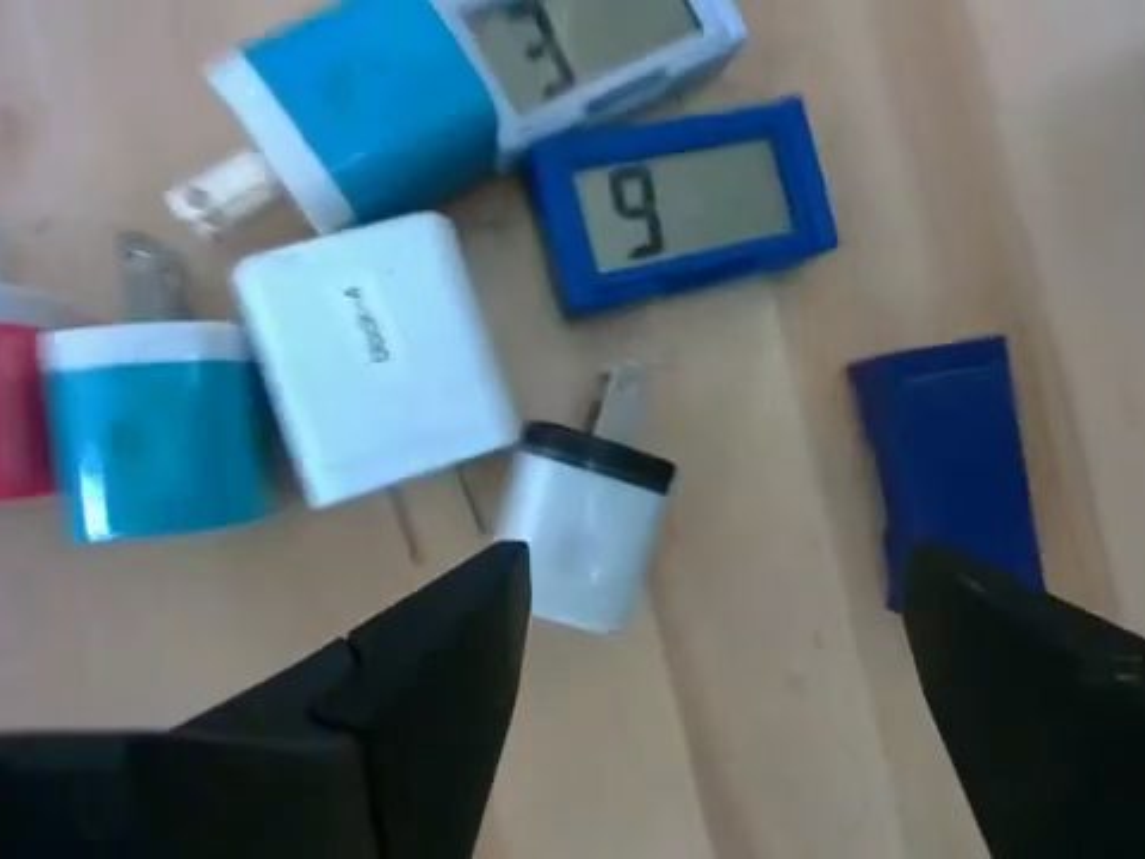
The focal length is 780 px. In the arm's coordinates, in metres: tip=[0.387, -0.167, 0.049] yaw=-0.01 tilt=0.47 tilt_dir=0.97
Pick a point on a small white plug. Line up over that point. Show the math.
Small white plug: at (585, 516)
Where the gripper would land: (660, 547)
Error right in the image ≈ -0.014 m
Error up in the image ≈ 0.006 m
Image right, in the arm's axes = (cos(yaw), sin(yaw)) = (cos(-0.01), sin(-0.01)) = (1.000, -0.010)
Image up, in the arm's axes = (-sin(yaw), cos(yaw)) = (0.010, 1.000)
Move = error right * image right + error up * image up = -0.014 * (1.000, -0.010) + 0.006 * (0.010, 1.000) = (-0.014, 0.006) m
Goal = tip + move = (0.387, -0.167) + (-0.014, 0.006) = (0.373, -0.161) m
Distance to move = sqrt((-0.014)^2 + 0.006^2) = 0.015 m
Already lined up (within 0.02 m)? 0.015 < 0.02, so yes
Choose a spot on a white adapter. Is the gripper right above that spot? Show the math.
White adapter: at (370, 359)
Where the gripper would land: (660, 547)
Error right in the image ≈ -0.050 m
Error up in the image ≈ 0.033 m
Image right, in the arm's axes = (cos(yaw), sin(yaw)) = (cos(-0.01), sin(-0.01)) = (1.000, -0.010)
Image up, in the arm's axes = (-sin(yaw), cos(yaw)) = (0.010, 1.000)
Move = error right * image right + error up * image up = -0.050 * (1.000, -0.010) + 0.033 * (0.010, 1.000) = (-0.050, 0.034) m
Goal = tip + move = (0.387, -0.167) + (-0.050, 0.034) = (0.337, -0.133) m
Distance to move = sqrt((-0.050)^2 + 0.034^2) = 0.060 m
Lined up (within 0.02 m)? 0.060 >= 0.02, so no
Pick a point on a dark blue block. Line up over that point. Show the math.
Dark blue block: at (957, 454)
Where the gripper would land: (660, 547)
Error right in the image ≈ 0.077 m
Error up in the image ≈ 0.018 m
Image right, in the arm's axes = (cos(yaw), sin(yaw)) = (cos(-0.01), sin(-0.01)) = (1.000, -0.010)
Image up, in the arm's axes = (-sin(yaw), cos(yaw)) = (0.010, 1.000)
Move = error right * image right + error up * image up = 0.077 * (1.000, -0.010) + 0.018 * (0.010, 1.000) = (0.077, 0.017) m
Goal = tip + move = (0.387, -0.167) + (0.077, 0.017) = (0.464, -0.150) m
Distance to move = sqrt(0.077^2 + 0.017^2) = 0.079 m
Already lined up (within 0.02 m)? 0.079 >= 0.02, so no
